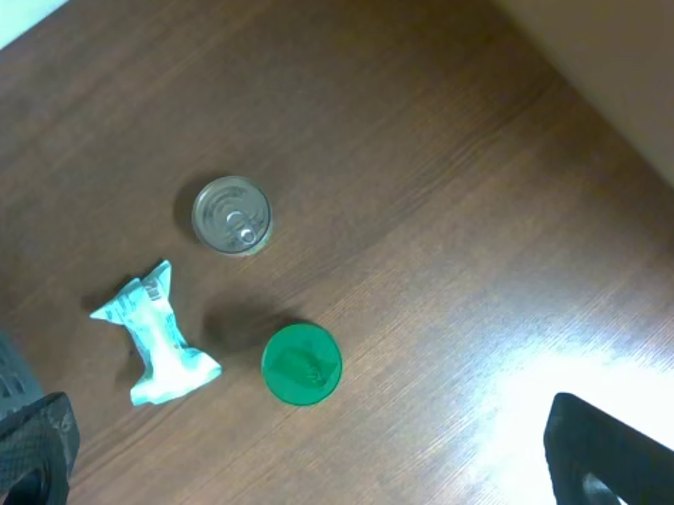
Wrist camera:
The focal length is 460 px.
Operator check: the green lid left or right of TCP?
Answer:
left
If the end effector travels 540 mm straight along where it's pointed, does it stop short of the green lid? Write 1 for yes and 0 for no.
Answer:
0
